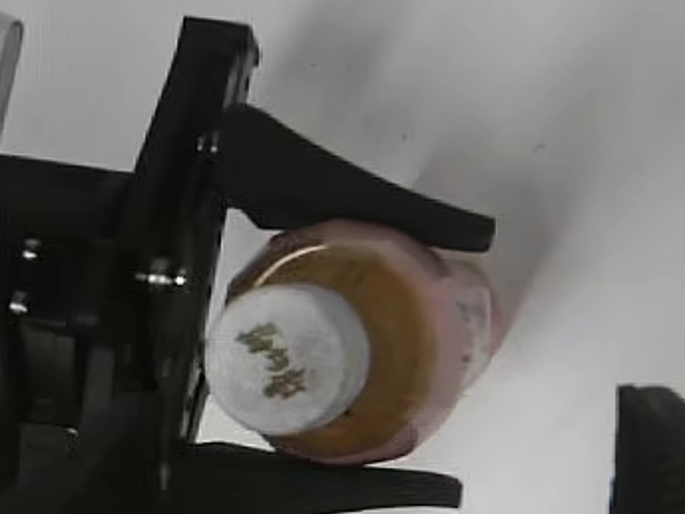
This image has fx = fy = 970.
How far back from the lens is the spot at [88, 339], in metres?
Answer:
0.212m
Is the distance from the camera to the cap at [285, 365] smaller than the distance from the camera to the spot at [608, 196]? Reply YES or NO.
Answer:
YES
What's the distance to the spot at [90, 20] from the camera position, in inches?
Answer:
17.0in
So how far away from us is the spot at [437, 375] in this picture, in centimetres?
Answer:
22.3cm
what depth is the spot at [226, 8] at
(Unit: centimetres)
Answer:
41.8cm
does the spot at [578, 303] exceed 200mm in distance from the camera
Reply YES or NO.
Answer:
YES
